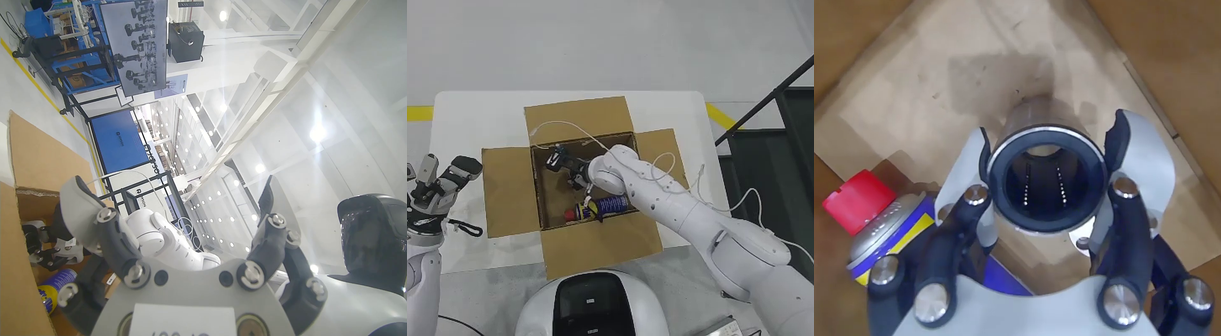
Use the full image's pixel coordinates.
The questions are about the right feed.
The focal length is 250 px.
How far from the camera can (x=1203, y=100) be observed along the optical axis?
8.9 centimetres

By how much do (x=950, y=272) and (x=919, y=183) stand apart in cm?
14.2

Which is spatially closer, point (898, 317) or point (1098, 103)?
point (898, 317)

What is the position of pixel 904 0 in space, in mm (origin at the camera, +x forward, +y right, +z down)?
(139, -69, -98)

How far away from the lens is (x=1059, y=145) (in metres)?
0.097

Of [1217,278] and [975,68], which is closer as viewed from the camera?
[975,68]

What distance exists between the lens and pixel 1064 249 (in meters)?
0.211

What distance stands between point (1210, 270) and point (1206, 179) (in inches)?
3.15

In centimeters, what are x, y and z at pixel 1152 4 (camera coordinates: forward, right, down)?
(7.2, 4.4, -5.3)

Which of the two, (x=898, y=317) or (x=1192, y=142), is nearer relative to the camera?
(x=898, y=317)

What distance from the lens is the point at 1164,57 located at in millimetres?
93

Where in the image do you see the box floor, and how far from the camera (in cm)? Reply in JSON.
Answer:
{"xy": [984, 35], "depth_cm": 14.9}

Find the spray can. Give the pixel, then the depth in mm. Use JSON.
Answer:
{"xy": [878, 220], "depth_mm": 157}

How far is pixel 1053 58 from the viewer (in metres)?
0.150

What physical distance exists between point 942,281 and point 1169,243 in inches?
7.61

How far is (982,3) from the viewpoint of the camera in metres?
0.141

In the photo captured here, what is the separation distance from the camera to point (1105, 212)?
0.089 meters

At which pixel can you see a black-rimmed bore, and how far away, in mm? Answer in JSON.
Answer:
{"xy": [1048, 184], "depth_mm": 134}

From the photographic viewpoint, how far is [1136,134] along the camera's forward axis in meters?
0.091

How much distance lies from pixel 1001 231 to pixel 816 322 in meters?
0.119
